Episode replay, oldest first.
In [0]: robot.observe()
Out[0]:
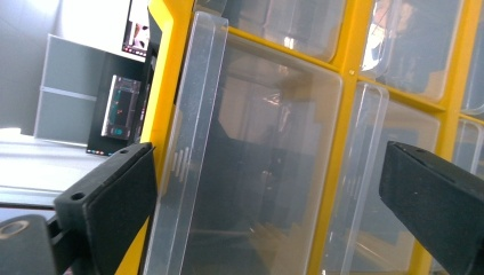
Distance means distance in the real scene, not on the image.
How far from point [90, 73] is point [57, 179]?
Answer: From point [57, 179] to point [90, 73] it is 836mm.
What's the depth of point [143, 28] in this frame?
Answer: The camera is separated from point [143, 28] by 1548mm.
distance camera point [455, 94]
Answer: Point [455, 94] lies at roughly 168mm from the camera.
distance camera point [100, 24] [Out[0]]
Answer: The depth of point [100, 24] is 2968mm.
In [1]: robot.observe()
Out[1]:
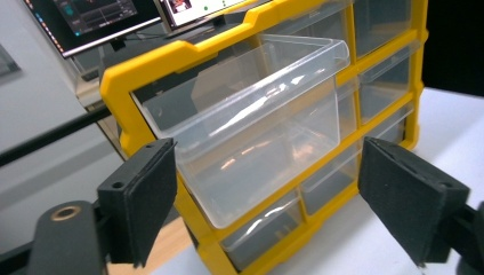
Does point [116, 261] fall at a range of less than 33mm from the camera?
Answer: No.
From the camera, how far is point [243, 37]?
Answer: In this image, the depth of point [243, 37] is roughly 204mm.
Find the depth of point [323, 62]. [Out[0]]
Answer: From the look of it, point [323, 62] is 133mm from the camera.
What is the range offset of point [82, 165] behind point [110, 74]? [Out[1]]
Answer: Point [82, 165] is more remote from the camera than point [110, 74] by 1058mm.
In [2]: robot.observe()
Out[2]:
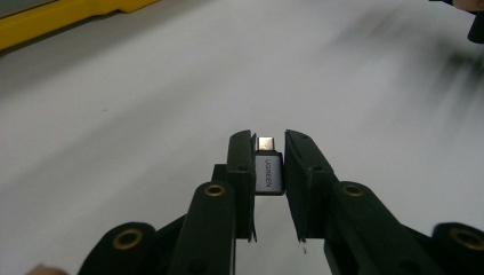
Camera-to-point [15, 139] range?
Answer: Measured from the camera, point [15, 139] is 165mm away.
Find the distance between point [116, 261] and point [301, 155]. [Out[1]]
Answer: The actual distance between point [116, 261] and point [301, 155] is close to 133mm.
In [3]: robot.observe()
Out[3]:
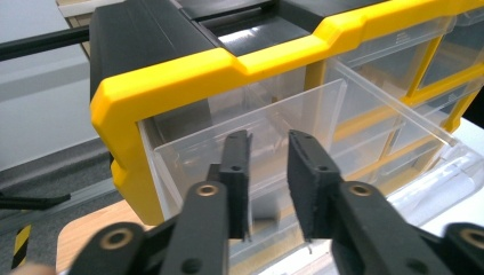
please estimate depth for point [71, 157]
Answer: The camera is separated from point [71, 157] by 1345mm.
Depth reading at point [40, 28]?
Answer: Seen from the camera, point [40, 28] lies at a depth of 960mm.
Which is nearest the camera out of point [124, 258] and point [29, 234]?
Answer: Between point [124, 258] and point [29, 234], the one closer to the camera is point [124, 258].
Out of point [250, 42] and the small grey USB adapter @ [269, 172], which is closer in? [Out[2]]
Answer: Point [250, 42] and the small grey USB adapter @ [269, 172] differ in depth, and the closer of them is the small grey USB adapter @ [269, 172].
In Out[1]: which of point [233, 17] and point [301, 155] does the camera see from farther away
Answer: Of the pair point [233, 17] and point [301, 155], the one farther out is point [233, 17].
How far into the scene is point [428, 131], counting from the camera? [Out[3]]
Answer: The camera depth at point [428, 131] is 101mm.
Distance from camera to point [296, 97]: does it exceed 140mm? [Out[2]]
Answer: Yes.
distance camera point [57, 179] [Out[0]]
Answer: Looking through the camera, point [57, 179] is about 1056mm away.
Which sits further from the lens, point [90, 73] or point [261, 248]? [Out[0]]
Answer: Given point [261, 248] and point [90, 73], the farther one from the lens is point [90, 73].
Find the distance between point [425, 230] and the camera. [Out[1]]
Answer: Along the camera's viewing axis, point [425, 230] is 69mm out.
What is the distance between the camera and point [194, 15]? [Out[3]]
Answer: The estimated depth of point [194, 15] from the camera is 167mm.
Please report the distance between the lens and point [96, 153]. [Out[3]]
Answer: Looking through the camera, point [96, 153] is about 1377mm away.
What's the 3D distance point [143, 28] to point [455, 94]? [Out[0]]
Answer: The real-world distance between point [143, 28] and point [455, 94] is approximately 1711mm.
